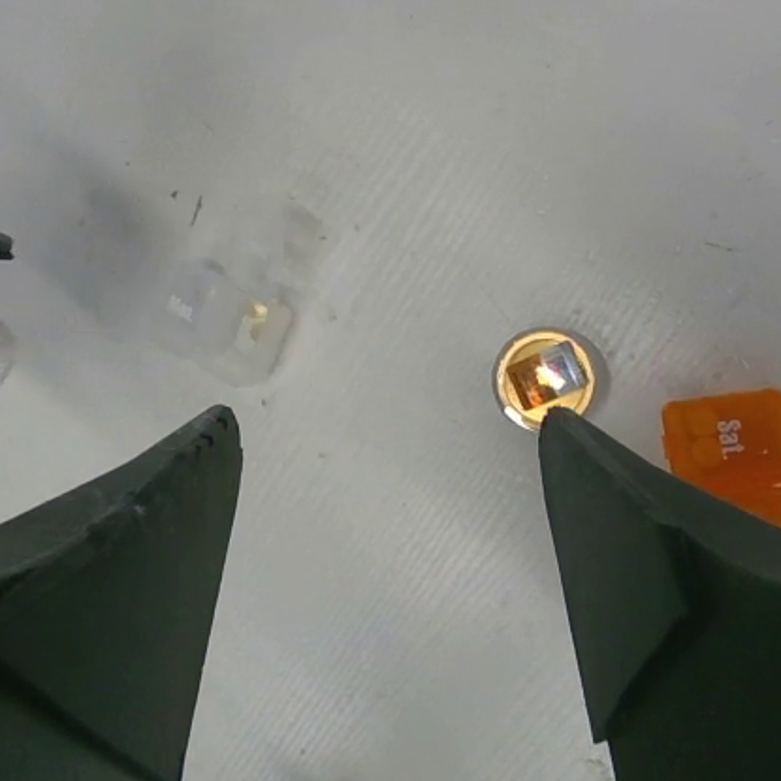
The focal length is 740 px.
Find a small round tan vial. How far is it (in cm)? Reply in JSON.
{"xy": [548, 367], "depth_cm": 26.8}
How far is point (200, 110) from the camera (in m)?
0.351
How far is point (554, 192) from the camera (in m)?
0.283
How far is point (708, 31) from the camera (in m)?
0.264
